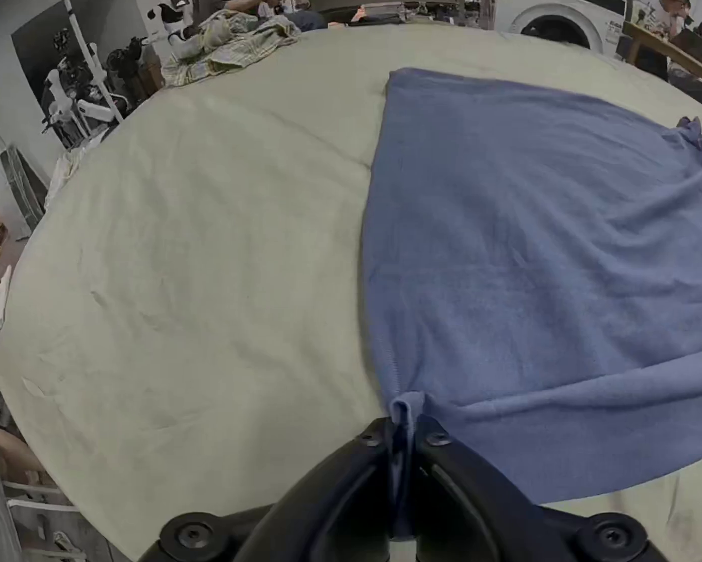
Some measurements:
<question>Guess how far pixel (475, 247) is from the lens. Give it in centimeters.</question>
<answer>16.1 cm</answer>
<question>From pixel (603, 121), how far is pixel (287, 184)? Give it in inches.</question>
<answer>14.8 in</answer>
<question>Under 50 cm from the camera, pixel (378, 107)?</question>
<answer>yes</answer>
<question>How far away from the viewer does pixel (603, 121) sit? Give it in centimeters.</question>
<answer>22.3 cm</answer>
